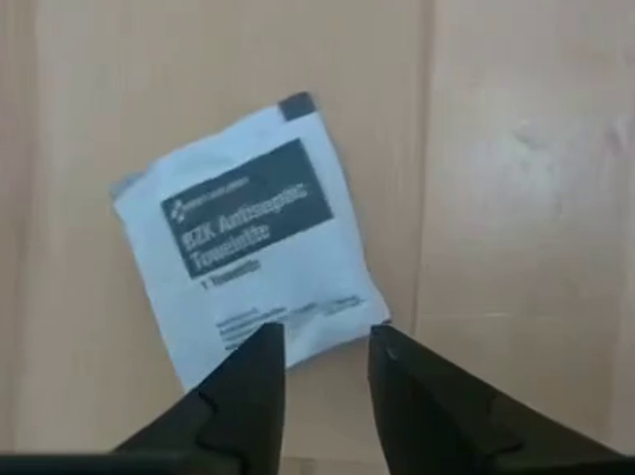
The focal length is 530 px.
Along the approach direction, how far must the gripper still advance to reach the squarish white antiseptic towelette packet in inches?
0.7 inches

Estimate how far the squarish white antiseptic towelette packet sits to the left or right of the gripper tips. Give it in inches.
Left 0.6 inches

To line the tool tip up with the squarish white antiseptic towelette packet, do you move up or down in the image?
Up

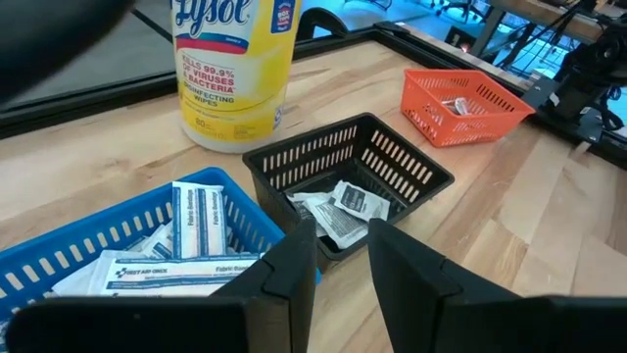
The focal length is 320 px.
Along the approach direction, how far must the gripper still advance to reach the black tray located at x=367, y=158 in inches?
9.6 inches

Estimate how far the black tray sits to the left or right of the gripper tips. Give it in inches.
Right 1.9 inches

